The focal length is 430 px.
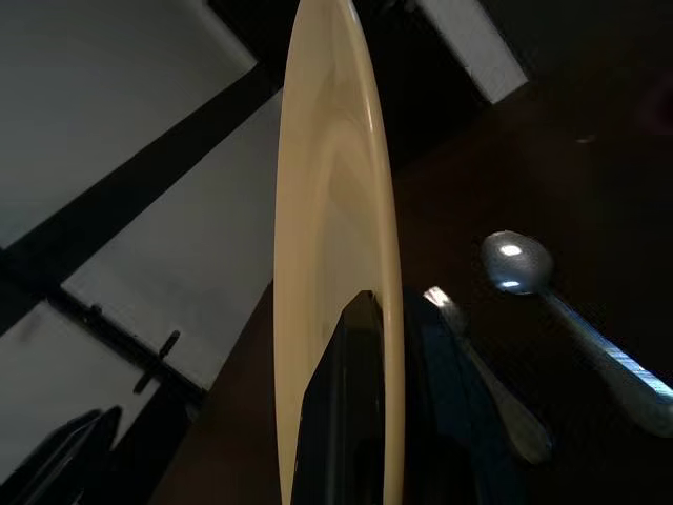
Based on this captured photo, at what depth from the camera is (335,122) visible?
0.155 m

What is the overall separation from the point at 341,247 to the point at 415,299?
0.070 m

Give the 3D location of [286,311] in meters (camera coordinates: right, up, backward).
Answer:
(-0.026, -0.033, -0.218)

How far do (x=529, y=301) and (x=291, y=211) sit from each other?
186 millimetres

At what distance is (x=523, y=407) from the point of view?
0.791 ft

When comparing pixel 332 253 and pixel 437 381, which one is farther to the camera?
pixel 332 253

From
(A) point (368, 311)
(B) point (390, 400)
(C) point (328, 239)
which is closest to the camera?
(B) point (390, 400)

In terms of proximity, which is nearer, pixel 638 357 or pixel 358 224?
pixel 358 224

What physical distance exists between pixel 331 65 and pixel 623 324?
0.210 metres

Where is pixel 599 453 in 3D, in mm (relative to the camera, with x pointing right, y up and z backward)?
(123, -96, -197)

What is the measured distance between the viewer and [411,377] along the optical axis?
72 mm

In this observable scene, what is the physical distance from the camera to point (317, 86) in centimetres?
15.9

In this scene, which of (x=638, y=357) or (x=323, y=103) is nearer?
(x=323, y=103)

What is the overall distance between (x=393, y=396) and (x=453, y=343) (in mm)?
18

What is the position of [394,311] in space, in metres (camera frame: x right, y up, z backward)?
(0.010, -0.011, -0.072)

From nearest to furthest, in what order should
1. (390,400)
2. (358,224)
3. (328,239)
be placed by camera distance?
(390,400)
(358,224)
(328,239)

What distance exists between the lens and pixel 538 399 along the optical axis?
9.34 inches

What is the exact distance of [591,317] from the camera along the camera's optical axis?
248 mm

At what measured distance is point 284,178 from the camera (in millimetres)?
211

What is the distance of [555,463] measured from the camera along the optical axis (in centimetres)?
20.9

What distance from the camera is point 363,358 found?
7.6cm
